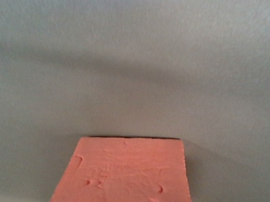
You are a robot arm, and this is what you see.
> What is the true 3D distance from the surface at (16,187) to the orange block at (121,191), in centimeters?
10.6cm.
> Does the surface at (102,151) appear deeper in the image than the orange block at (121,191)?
Yes.
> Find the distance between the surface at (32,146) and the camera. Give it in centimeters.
16.7cm.
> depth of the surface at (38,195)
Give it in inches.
7.1in.
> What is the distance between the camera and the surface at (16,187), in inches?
7.1in.
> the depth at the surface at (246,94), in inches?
5.4in.
